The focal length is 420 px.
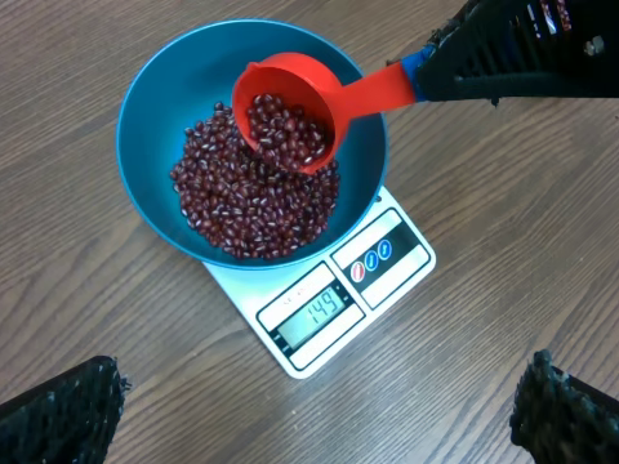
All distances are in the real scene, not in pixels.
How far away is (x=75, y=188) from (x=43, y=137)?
0.180ft

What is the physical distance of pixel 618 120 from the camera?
40.7 centimetres

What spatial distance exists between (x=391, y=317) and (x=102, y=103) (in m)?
0.31

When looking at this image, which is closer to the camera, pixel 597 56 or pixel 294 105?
pixel 597 56

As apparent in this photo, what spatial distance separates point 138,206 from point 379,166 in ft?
0.49

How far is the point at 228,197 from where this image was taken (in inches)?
11.57

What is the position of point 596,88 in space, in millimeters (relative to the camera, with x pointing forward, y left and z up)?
(147, -105, 52)

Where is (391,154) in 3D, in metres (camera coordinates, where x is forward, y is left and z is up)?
(0.378, -0.075, 0.071)

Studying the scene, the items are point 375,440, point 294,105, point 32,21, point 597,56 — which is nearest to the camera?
point 597,56

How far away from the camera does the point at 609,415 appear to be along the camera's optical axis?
0.07m

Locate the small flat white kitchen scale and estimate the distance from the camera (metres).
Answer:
(338, 303), 0.325 metres

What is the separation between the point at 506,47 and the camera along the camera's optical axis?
0.16m

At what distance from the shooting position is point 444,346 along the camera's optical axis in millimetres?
341

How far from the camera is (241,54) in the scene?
30.0cm

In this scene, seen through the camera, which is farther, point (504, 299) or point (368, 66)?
point (368, 66)

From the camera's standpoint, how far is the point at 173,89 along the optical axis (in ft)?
0.96

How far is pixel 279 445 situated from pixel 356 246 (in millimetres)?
161

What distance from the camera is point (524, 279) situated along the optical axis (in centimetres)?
36.0
